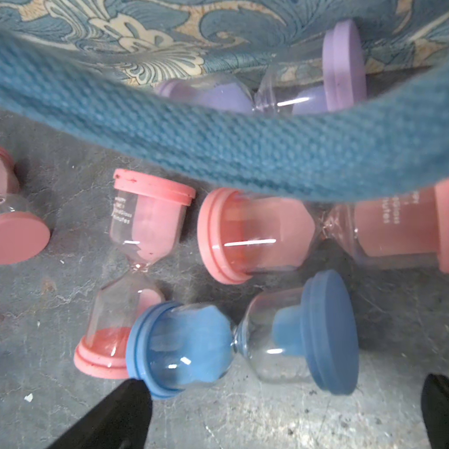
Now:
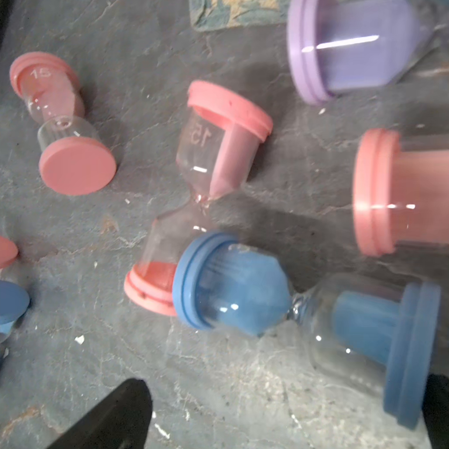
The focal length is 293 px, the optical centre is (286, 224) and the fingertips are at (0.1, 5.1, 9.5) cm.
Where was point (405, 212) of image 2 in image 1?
[248, 247]
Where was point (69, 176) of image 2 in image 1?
[5, 247]
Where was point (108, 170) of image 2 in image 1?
[43, 237]
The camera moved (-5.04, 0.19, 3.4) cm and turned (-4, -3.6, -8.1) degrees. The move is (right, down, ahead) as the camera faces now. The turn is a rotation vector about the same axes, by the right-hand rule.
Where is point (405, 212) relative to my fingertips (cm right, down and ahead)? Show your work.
Same point in image 1: (248, 247)
Lens distortion: small
Corrected for the turn = (248, 247) rotated by (4, 3.6, 8.1) degrees = (265, 222)
Shift in x = 265 − 405 = -140 px
Pixels from centre = 265 − 286 = -21 px
Depth = (focal length × move right − pixels from centre × move ahead) ÷ shift = (293 × (-5.04) − (-21) × 3.4) ÷ (-140) = (-1476.72 − (-71.4)) ÷ (-140) = -1405.32 ÷ (-140) = 10.0 cm
Right of the camera = (x − centre x) × depth ÷ focal length = (405 − 286) × 10.0 ÷ 293 = 4.1 cm
Down from the camera = (y − centre y) × depth ÷ focal length = (212 − 224) × 10.0 ÷ 293 = -0.4 cm
From the fingertips = (right, down, depth) − fingertips = (4.1, -0.4, 10.0) − (0.1, 5.1, 9.5) = (4.0, -5.5, 0.5) cm
Would the fingertips close on that exact spot? no
